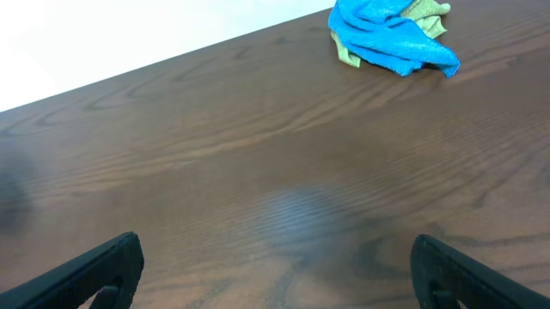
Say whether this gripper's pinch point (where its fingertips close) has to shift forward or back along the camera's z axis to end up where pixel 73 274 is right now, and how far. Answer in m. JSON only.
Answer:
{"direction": "back", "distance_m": 0.029}

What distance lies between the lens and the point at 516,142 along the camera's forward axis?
0.315 meters

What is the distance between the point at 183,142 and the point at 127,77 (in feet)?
1.013

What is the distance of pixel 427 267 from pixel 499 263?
23.0cm

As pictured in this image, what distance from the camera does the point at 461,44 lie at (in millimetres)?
449

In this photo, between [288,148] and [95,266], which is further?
[288,148]

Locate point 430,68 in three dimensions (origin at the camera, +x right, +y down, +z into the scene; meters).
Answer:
(0.244, -0.131, 0.426)

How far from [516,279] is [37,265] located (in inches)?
20.36

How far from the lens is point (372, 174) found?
0.329 meters

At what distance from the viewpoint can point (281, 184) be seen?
349 millimetres

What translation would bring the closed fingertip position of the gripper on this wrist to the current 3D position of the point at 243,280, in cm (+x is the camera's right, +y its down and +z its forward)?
(-2.9, 9.5, 18.8)

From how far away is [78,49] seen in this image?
0.606 meters

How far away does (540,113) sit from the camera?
1.089 feet

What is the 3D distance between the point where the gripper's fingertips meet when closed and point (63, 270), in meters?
0.058

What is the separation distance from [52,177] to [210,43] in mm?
414

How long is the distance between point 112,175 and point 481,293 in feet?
1.542

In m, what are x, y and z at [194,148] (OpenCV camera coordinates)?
(-0.119, -0.008, 0.428)

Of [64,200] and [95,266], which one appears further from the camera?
[64,200]

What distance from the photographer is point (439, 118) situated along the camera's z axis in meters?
0.361

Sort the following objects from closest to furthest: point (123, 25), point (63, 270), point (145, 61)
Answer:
point (63, 270), point (123, 25), point (145, 61)

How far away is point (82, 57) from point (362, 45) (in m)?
0.597

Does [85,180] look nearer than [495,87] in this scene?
No

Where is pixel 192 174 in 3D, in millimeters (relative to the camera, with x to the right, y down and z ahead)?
(-112, 30, 392)

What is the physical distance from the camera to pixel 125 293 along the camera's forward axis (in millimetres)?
87

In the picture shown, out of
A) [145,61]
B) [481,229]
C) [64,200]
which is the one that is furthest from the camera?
[145,61]

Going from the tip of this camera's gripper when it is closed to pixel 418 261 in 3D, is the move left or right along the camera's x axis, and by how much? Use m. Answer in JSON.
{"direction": "right", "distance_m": 0.047}

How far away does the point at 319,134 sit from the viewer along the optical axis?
38.9 cm
